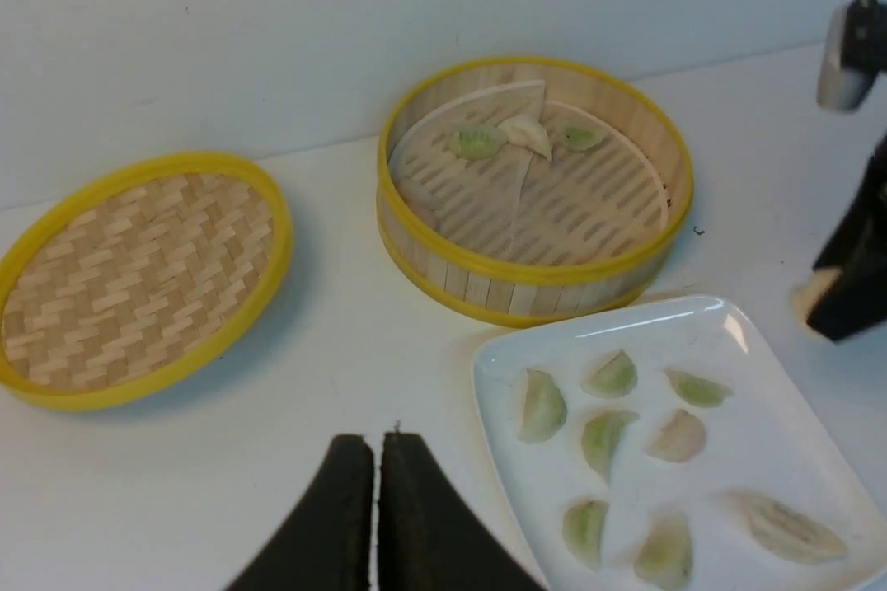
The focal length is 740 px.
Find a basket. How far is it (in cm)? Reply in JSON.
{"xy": [526, 237], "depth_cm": 61.2}
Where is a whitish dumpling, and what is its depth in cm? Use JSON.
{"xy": [544, 410], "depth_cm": 53.9}
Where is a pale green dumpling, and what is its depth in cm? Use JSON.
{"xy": [610, 382], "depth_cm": 55.7}
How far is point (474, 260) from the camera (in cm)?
55.9
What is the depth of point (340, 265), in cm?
64.4
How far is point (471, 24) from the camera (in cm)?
66.2
